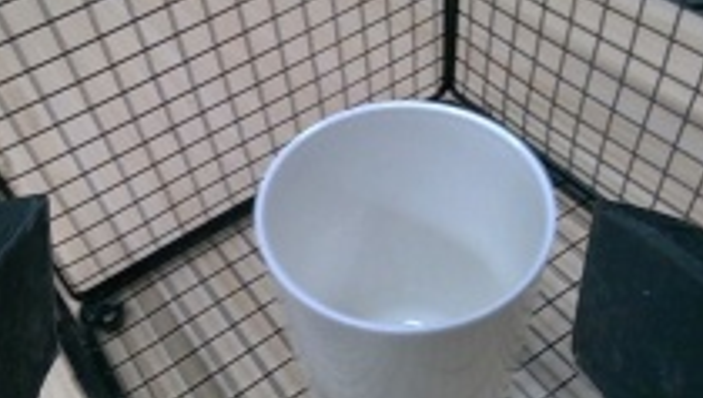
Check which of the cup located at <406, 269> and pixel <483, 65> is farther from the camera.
pixel <483, 65>
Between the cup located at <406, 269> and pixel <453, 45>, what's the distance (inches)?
5.2 inches
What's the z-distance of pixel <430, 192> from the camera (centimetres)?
22.7 centimetres
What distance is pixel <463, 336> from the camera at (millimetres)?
165 millimetres
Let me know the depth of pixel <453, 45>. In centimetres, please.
34.2 centimetres
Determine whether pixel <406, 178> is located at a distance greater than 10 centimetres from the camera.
yes
